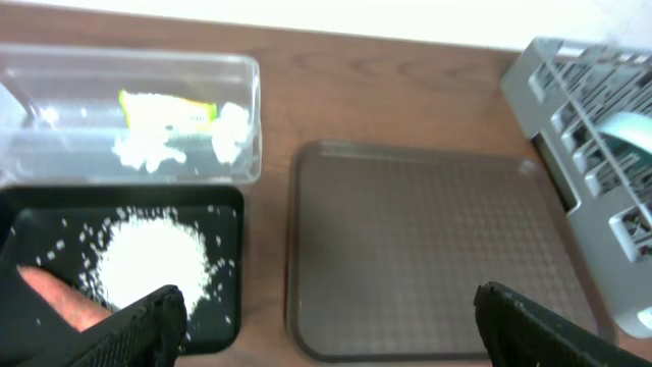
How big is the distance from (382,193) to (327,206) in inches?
3.34

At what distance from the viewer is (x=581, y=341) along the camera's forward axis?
0.061 metres

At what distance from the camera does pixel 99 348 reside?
0.061 m

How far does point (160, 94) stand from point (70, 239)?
217mm

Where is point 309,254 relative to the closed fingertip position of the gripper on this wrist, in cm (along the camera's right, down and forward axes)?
(-2.4, 5.3, 31.6)

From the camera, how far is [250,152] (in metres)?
0.430

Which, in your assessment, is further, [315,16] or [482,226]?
[315,16]

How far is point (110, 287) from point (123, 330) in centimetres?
35.6

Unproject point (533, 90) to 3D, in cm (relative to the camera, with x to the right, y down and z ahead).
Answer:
(36.0, -16.5, 57.8)

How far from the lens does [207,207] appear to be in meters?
0.422

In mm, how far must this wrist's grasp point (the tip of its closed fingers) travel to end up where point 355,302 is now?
313

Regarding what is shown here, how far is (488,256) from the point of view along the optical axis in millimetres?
448

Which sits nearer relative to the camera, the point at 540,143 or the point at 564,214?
the point at 564,214

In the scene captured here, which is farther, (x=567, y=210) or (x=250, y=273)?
(x=567, y=210)

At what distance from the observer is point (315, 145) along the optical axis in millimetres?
501

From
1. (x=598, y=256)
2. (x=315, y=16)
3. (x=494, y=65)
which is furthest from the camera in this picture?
(x=494, y=65)

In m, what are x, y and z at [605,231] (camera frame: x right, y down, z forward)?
(0.373, 0.065, 0.441)

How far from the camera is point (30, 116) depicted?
44.5cm

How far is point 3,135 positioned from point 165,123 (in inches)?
6.23

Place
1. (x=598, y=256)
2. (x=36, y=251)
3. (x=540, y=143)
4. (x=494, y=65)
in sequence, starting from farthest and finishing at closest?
(x=494, y=65) → (x=540, y=143) → (x=598, y=256) → (x=36, y=251)

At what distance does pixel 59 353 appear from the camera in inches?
2.28

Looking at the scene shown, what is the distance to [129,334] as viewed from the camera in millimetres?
70

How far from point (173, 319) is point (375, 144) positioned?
1.509 ft

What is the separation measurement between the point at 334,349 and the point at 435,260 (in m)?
0.172

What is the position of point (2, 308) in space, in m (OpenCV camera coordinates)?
(-0.329, 0.125, 0.331)

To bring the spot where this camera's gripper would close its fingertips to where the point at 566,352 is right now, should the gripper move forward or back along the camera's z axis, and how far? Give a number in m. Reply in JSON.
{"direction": "back", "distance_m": 0.034}

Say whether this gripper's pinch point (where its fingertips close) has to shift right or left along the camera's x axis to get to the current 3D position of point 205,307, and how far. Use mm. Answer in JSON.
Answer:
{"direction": "left", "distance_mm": 134}
